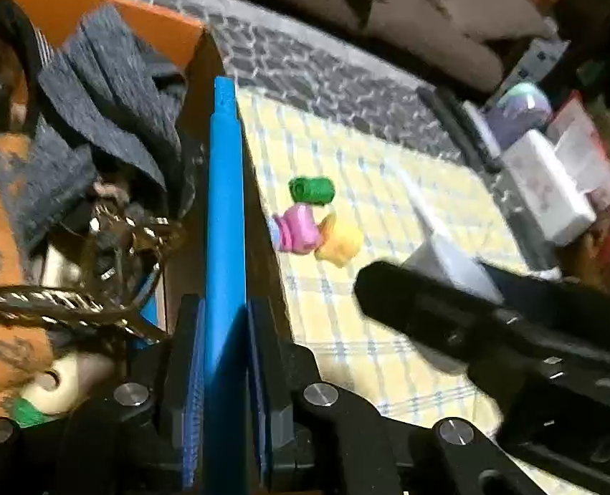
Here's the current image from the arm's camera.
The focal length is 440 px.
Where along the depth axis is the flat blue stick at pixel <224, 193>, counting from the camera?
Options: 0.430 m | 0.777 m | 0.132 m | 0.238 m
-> 0.132 m
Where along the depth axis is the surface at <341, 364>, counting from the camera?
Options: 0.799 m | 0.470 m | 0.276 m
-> 0.276 m
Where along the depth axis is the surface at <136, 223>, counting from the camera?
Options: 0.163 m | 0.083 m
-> 0.163 m
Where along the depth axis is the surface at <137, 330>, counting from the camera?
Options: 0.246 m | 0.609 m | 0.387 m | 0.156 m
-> 0.156 m
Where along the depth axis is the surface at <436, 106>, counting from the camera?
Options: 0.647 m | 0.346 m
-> 0.647 m
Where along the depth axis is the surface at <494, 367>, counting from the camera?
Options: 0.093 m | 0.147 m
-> 0.093 m
